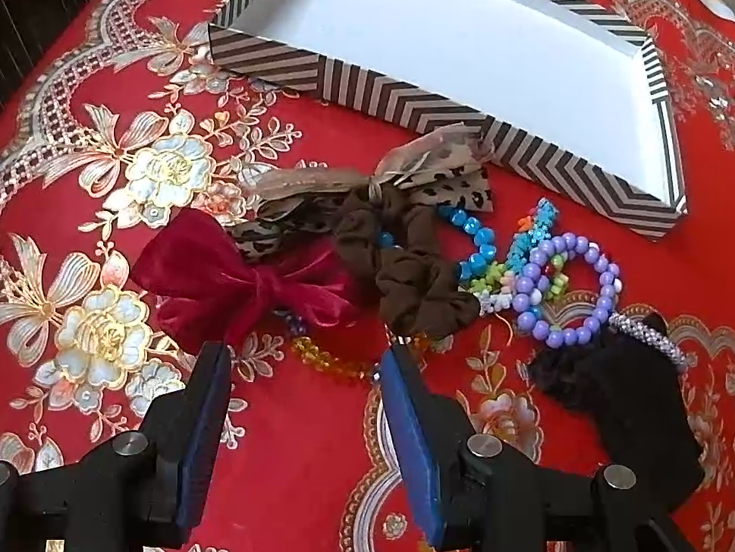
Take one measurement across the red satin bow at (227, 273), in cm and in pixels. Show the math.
Actual size ≈ 8.9 cm
Edges: (146, 289), (335, 253)
Size in the image = sqrt((335 - 146)^2 + (289 - 253)^2) = 192 px
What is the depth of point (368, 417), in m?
0.202
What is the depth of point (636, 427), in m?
0.168
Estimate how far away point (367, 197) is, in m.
0.223
